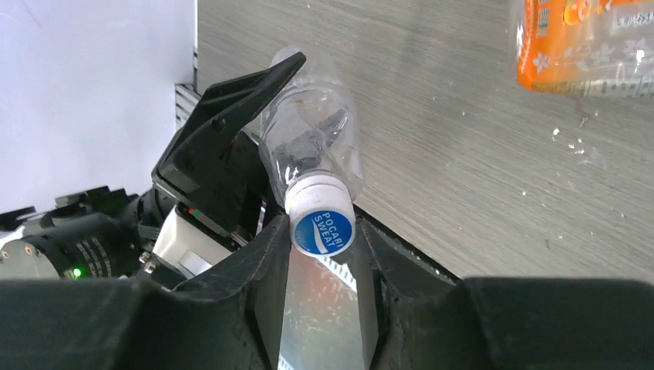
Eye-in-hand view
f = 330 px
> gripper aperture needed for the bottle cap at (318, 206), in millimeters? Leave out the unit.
27
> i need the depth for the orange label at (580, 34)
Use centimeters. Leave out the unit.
20.5
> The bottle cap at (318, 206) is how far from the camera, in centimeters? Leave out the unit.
13.9
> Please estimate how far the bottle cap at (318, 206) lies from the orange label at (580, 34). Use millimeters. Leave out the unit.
202
